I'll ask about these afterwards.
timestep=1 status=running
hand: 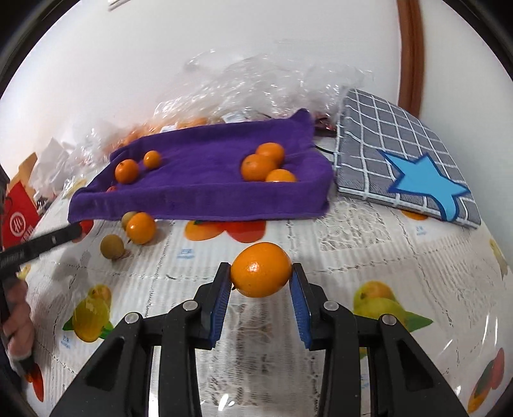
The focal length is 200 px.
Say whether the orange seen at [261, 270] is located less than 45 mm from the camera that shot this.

nope

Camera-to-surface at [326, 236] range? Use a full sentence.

The surface at [326, 236] sits 176 mm from the camera.

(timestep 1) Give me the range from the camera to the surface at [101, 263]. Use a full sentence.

Relative to the camera, the surface at [101, 263] sits at a depth of 162 mm.

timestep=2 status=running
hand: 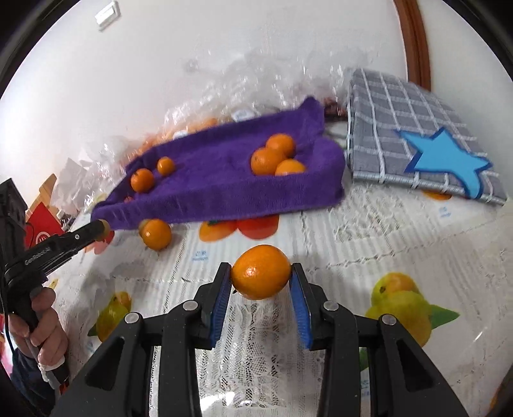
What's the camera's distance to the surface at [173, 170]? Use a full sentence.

The camera sees the surface at [173, 170] at a depth of 308 mm.

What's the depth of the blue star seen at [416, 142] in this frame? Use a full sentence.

From the viewpoint of this photo, the blue star seen at [416, 142] is 187 mm away.

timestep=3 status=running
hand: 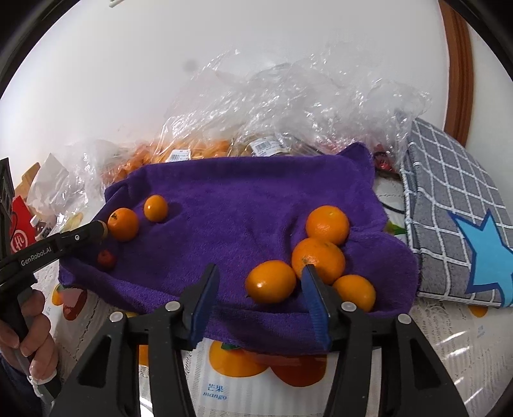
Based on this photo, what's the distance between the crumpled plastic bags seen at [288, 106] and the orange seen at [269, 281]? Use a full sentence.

Measured in 3D, the distance from the crumpled plastic bags seen at [288, 106] to the orange seen at [269, 281] is 279 mm.

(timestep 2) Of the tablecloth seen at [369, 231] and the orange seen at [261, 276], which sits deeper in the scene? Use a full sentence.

Between the orange seen at [261, 276] and the tablecloth seen at [369, 231], the one that lies farther from the camera is the tablecloth.

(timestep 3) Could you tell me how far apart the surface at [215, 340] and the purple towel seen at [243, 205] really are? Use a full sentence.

Going straight from the surface at [215, 340] to the purple towel seen at [243, 205] covers 153 mm.

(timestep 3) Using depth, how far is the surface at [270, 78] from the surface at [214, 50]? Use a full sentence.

The real-world distance between the surface at [270, 78] and the surface at [214, 50] is approximately 136 mm.

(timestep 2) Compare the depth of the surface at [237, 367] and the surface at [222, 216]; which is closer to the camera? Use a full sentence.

In the depth comparison of the surface at [237, 367] and the surface at [222, 216], the closer one is the surface at [237, 367].

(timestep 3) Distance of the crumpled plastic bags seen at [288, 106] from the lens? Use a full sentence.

Looking through the camera, the crumpled plastic bags seen at [288, 106] are about 286 mm away.

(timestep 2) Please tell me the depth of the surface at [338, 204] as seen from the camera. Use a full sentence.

The surface at [338, 204] appears at a camera distance of 177 mm.

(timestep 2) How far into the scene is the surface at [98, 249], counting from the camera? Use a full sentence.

Seen from the camera, the surface at [98, 249] lies at a depth of 224 mm.

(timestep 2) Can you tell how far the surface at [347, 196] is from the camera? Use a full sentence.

From where the picture was taken, the surface at [347, 196] is about 181 mm away.

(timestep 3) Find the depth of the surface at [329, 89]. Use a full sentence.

The surface at [329, 89] sits 232 mm from the camera.

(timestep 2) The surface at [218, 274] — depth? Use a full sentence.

Seen from the camera, the surface at [218, 274] lies at a depth of 99 mm.

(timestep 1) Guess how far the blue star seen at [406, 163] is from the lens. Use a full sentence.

In camera coordinates, the blue star seen at [406, 163] has a depth of 229 mm.

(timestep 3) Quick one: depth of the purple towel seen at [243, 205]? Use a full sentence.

The purple towel seen at [243, 205] has a depth from the camera of 234 mm.

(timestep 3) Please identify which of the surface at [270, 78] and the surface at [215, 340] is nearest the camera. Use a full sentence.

Weighing the surface at [270, 78] against the surface at [215, 340] for camera distance, the nearer is the surface at [215, 340].

